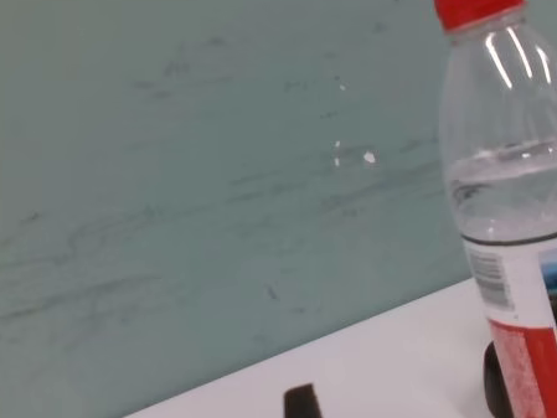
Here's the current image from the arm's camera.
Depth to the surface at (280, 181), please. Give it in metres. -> It's about 0.565 m away.
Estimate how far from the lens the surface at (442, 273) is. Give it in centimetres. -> I'd estimate 61.0 cm.
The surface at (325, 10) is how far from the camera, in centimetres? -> It's roughly 55.7 cm from the lens.
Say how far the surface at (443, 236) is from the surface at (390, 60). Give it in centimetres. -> Looks like 14.8 cm.
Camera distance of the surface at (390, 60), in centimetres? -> The surface at (390, 60) sits about 57.5 cm away.
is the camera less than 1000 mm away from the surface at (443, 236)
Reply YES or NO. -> YES
